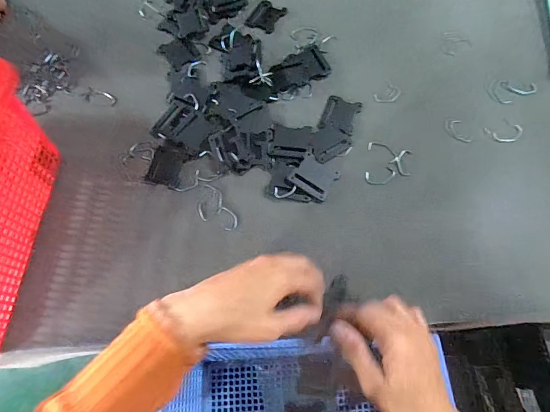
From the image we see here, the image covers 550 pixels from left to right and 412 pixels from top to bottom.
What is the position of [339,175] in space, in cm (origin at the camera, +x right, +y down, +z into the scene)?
(7.6, -3.6, 39.9)

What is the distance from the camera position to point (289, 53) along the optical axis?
0.47 meters

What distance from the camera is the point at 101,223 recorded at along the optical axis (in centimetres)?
40.3

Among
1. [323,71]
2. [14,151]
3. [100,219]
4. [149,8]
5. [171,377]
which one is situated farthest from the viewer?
[149,8]

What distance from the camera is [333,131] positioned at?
42.1 centimetres

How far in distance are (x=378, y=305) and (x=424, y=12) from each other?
17.09 inches

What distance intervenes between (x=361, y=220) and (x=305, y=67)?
22.1cm

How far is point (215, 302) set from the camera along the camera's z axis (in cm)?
25.7

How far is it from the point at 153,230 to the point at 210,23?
31.8cm

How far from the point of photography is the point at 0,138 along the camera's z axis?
1.097 feet

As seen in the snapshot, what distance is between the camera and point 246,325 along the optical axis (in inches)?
10.10

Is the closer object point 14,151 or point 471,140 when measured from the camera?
point 14,151

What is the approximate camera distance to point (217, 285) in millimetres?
268

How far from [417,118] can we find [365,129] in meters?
0.07

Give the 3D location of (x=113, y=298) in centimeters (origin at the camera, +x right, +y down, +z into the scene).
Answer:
(-17.3, 10.0, 37.1)

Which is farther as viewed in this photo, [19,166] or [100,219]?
[100,219]

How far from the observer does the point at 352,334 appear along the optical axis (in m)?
0.29

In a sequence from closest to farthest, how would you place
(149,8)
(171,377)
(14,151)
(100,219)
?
(171,377), (14,151), (100,219), (149,8)

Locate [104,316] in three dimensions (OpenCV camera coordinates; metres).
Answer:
(-0.180, 0.117, 0.365)

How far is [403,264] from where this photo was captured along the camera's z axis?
0.36 meters

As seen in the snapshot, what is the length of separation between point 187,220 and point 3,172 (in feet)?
0.58

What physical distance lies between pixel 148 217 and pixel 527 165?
44.8 cm

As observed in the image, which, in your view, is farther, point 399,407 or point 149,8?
point 149,8
